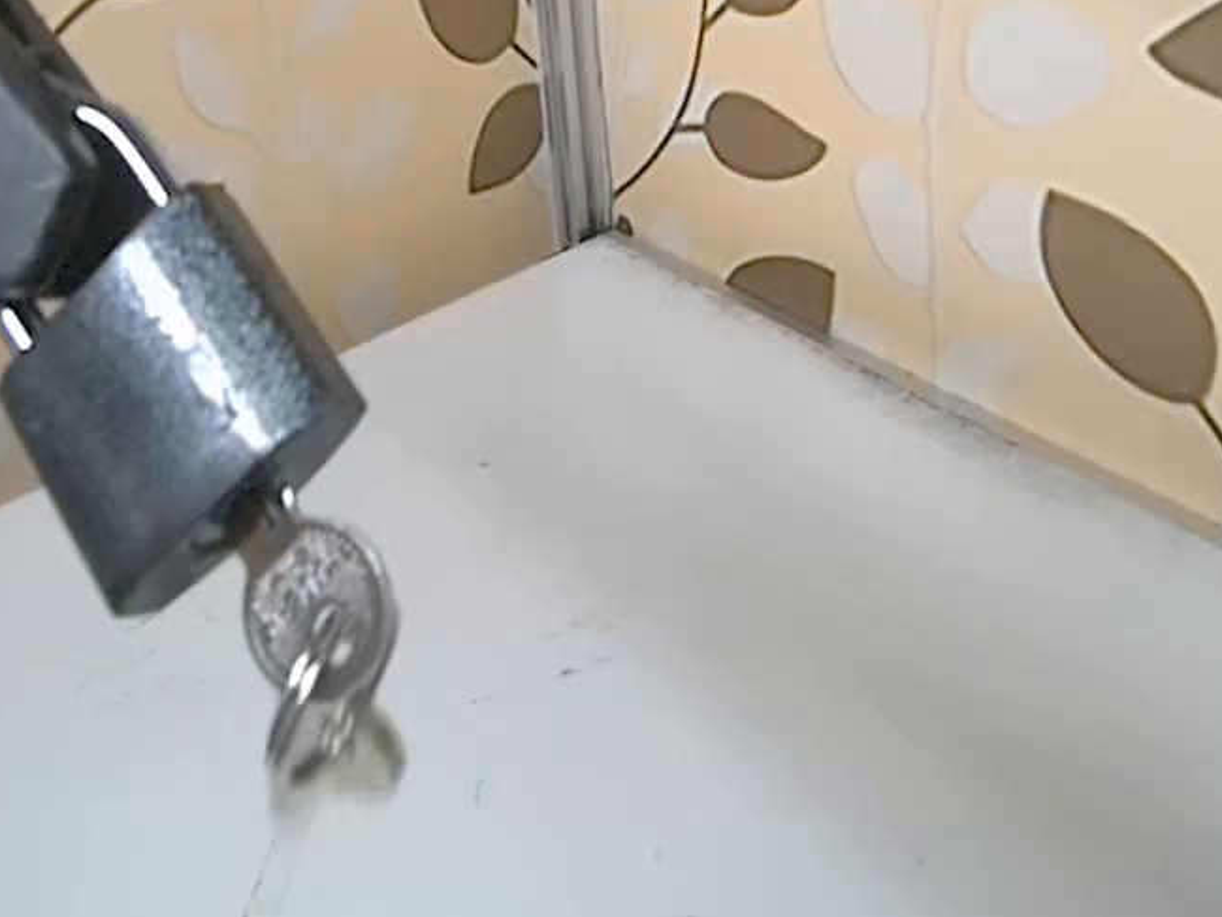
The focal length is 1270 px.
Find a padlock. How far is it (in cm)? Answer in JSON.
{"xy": [179, 396], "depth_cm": 12.4}
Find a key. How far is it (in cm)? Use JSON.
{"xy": [315, 597], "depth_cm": 12.3}
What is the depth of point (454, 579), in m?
0.626
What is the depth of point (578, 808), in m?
0.501
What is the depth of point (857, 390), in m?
0.729
